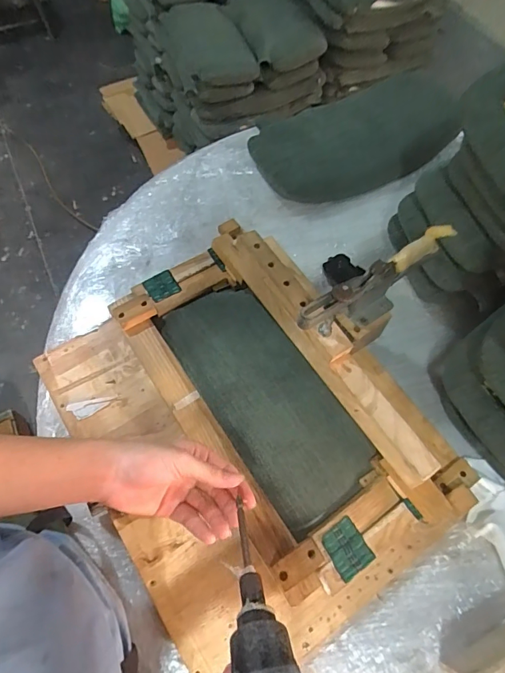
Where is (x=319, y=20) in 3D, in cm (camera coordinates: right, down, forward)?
(19.6, -93.0, 124.8)

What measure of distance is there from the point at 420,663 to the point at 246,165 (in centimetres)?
84.0

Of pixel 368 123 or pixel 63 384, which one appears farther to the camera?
pixel 368 123

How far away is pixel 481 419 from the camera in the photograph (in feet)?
1.853

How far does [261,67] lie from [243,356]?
3.450 feet

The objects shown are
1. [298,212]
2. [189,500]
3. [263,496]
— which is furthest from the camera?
[298,212]

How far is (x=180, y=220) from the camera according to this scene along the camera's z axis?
806 mm

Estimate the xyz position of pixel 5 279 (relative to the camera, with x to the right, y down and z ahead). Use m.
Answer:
(-1.027, -0.239, 1.769)

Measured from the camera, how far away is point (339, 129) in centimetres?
82.7

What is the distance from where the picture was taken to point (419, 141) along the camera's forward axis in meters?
0.813

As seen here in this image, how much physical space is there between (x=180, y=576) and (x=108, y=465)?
0.748ft

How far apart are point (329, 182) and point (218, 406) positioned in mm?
497

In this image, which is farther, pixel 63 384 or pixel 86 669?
pixel 63 384

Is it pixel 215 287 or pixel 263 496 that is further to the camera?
pixel 215 287

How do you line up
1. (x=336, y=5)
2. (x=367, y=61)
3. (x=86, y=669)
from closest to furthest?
1. (x=86, y=669)
2. (x=336, y=5)
3. (x=367, y=61)

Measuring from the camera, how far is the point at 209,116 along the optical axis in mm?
1360

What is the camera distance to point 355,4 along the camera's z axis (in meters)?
1.201

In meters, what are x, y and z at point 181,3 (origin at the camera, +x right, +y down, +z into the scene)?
(-0.245, -1.144, 1.460)

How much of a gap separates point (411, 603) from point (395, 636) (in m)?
0.043

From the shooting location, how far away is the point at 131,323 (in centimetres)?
63.3

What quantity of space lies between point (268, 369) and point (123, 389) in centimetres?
22.6

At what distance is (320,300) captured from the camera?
0.480 m

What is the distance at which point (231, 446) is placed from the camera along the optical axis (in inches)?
22.36
